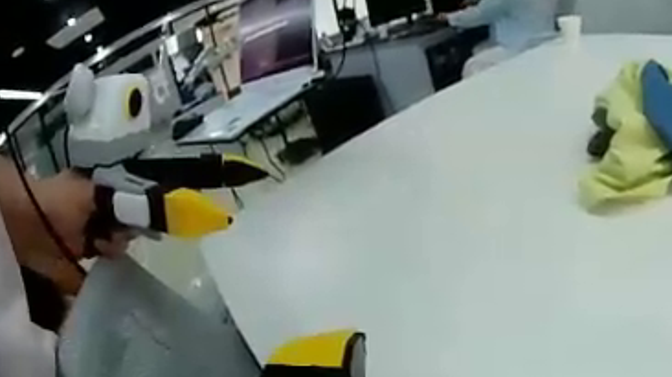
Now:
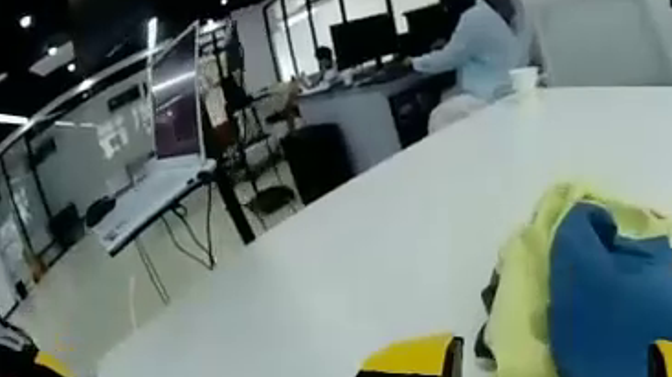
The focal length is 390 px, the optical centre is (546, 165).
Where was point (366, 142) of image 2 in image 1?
[399, 92]
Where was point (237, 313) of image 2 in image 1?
[372, 172]
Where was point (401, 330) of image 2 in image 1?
[528, 155]
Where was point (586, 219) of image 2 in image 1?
[656, 66]
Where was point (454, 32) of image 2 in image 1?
out of view
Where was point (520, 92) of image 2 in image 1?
[565, 35]
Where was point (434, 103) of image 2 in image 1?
[467, 56]
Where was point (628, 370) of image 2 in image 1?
out of view
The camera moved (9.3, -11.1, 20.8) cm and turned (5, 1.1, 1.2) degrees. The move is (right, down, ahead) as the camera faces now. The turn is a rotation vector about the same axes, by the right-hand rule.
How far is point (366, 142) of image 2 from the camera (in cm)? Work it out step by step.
In image 1: (399, 92)
Lens distortion: too large to triangulate
Depth ≈ 220.9 cm
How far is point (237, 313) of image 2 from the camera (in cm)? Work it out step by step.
In image 1: (372, 172)
Lens distortion: too large to triangulate
Depth ≈ 32.2 cm
